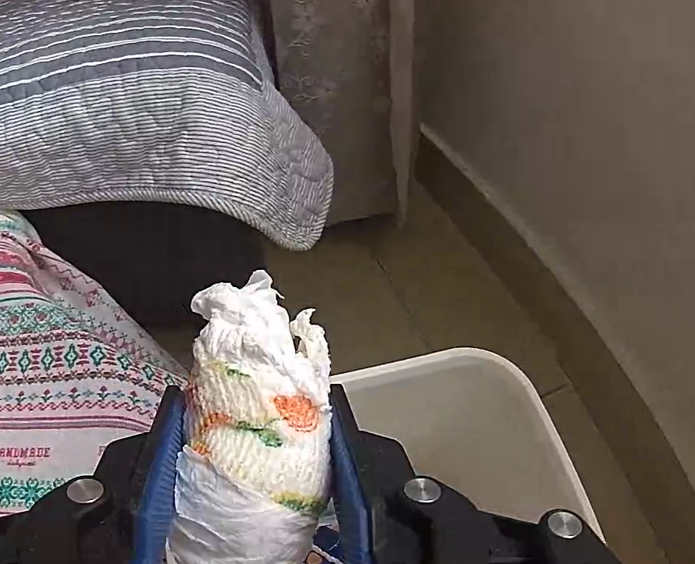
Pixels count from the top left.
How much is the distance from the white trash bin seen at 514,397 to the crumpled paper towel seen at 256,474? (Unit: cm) 23.5 cm.
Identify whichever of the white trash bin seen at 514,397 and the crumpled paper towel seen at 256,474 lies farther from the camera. The white trash bin.
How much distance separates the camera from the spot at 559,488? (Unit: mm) 247 mm.
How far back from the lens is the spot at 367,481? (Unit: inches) 3.3 in.
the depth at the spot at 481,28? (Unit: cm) 61.0 cm.
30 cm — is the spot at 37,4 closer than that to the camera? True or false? False.
